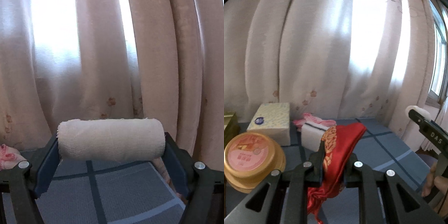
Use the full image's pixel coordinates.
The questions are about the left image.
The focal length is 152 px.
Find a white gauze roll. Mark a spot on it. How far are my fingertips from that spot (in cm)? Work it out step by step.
Where the fingertips would meet: pixel (112, 135), depth ≈ 12.9 cm
White gauze roll: pixel (111, 141), depth ≈ 9.7 cm
Forward = object depth − fingertip depth = 9.7 − 12.9 = -3.2 cm
Right of the fingertips ≈ -0.1 cm
Down from the fingertips ≈ -0.5 cm
Distance = √(forward² + right² + down²) = √((-3.2)² + (-0.1)² + (-0.5)²) = 3.2 cm
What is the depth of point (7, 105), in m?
0.27
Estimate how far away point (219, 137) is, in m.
0.28
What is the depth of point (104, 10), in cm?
24.8
